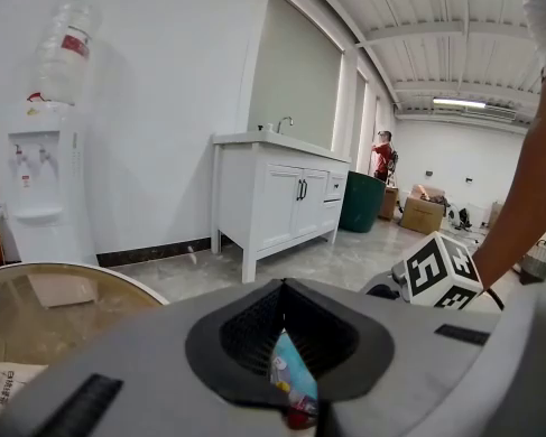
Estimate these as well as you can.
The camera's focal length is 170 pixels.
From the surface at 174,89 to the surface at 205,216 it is 852 millimeters.
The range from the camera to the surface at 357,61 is 1774 millimeters.
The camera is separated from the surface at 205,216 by 1160 millimeters.
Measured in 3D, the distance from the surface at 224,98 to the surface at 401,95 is 4660 millimeters.
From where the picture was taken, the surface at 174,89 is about 742 millimeters away.
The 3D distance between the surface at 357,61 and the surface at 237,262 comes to 3212 millimeters.
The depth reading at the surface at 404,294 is 173 millimeters.
